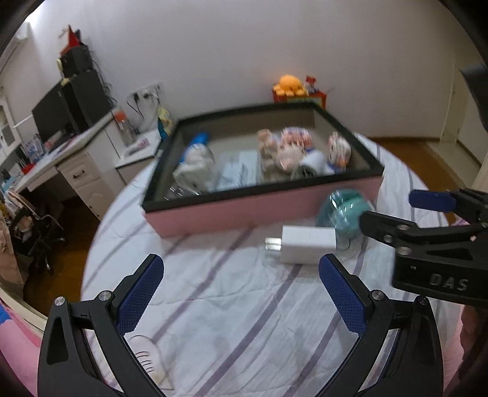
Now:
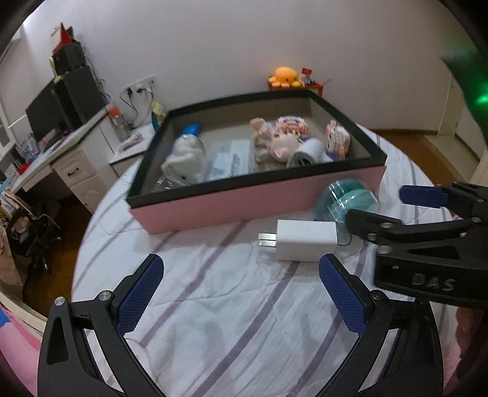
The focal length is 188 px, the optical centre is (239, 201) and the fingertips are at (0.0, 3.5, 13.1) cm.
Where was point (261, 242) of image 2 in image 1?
[268, 246]
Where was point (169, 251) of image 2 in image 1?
[180, 254]
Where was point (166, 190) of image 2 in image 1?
[179, 197]
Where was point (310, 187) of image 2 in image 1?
[312, 196]
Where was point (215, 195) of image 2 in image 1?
[224, 202]
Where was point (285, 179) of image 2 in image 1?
[290, 189]
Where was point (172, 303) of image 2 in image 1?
[184, 301]
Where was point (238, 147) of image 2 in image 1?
[246, 157]
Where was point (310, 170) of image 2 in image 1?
[313, 181]
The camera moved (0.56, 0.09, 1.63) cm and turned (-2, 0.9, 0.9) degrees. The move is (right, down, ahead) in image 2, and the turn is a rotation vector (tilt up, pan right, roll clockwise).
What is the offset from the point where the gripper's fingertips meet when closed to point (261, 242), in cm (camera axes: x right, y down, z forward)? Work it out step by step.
Same point in image 1: (268, 246)
Lens distortion: small
Corrected for the turn = (268, 246) rotated by (2, -0.9, -0.9) degrees = (265, 239)
Parallax in x = 265 - 261 = 4 px, too small to triangulate
Estimated depth ≈ 17.6 cm
Right of the camera = (x - centre x) × depth / focal length = (261 - 239) × 17.6 / 188 = 2.1 cm
Down from the camera = (y - centre y) × depth / focal length = (242 - 201) × 17.6 / 188 = 3.8 cm
From the fingertips = (right, down, depth) - fingertips = (2.1, 3.8, 17.6) - (0.0, 3.5, 13.1) = (2.1, 0.3, 4.5) cm
If I closed now, would that point be between the fingertips? no
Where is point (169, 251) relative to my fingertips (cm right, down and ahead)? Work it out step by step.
Same point in image 1: (180, 254)
Lens distortion: too large to triangulate
Estimated depth ≈ 18.2 cm
Right of the camera ≈ -7.3 cm
Down from the camera ≈ 5.3 cm
From the fingertips = (right, down, depth) - fingertips = (-7.3, 5.3, 18.2) - (0.0, 3.5, 13.1) = (-7.3, 1.8, 5.1) cm
If I closed now, would that point be between the fingertips? no
